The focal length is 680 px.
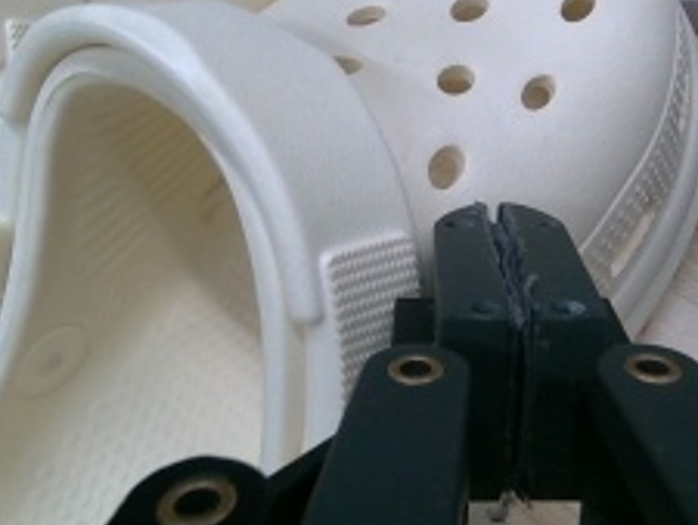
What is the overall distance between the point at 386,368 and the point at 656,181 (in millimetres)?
87

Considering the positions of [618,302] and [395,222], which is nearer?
[395,222]

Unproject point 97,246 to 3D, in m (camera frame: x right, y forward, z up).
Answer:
(-0.049, 0.142, 0.003)

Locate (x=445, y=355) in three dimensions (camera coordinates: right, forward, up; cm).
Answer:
(1.1, 7.4, -1.0)

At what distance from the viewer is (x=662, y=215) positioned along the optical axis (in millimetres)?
139

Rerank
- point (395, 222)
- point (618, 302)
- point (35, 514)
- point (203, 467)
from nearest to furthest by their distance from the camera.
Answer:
1. point (203, 467)
2. point (395, 222)
3. point (618, 302)
4. point (35, 514)

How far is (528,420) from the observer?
0.257ft

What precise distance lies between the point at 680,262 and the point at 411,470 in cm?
12.6

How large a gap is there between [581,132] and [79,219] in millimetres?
94

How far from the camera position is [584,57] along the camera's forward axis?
119mm

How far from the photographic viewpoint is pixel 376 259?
0.091 metres

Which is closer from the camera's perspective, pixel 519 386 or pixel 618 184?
pixel 519 386

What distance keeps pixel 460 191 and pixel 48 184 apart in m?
0.069

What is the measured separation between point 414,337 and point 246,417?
90mm

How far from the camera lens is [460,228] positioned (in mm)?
99

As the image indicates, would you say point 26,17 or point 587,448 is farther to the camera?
point 26,17

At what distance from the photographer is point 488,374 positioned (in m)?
0.079

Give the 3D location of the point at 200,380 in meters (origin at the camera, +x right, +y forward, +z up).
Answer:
(-0.035, 0.169, -0.028)

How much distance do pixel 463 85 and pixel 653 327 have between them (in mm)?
76

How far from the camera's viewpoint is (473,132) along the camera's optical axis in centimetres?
11.7

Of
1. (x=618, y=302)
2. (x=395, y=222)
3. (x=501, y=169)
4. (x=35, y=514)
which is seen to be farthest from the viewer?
(x=35, y=514)

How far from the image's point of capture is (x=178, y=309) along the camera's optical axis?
0.170 meters

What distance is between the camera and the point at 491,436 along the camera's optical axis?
0.263ft
